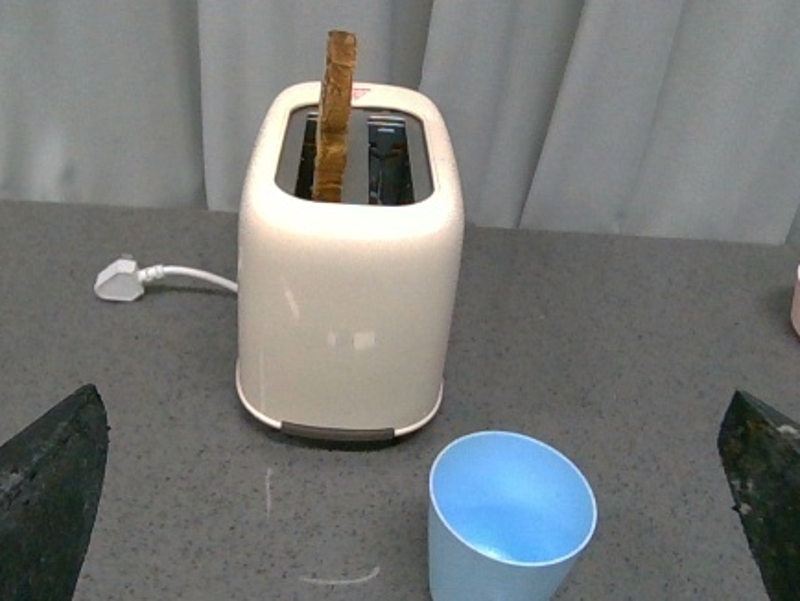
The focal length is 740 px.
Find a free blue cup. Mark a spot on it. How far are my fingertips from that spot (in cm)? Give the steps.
Where the fingertips would meet: at (414, 413), depth ≈ 10.2 cm
Free blue cup: at (511, 526), depth ≈ 39.5 cm
Forward = object depth − fingertip depth = 39.5 − 10.2 = 29.3 cm
Right of the fingertips ≈ 8.2 cm
Down from the fingertips ≈ 11.4 cm
Distance = √(forward² + right² + down²) = √(29.3² + 8.2² + 11.4²) = 32.5 cm
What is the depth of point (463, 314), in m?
0.596
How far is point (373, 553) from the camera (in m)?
0.407
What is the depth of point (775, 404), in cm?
52.7
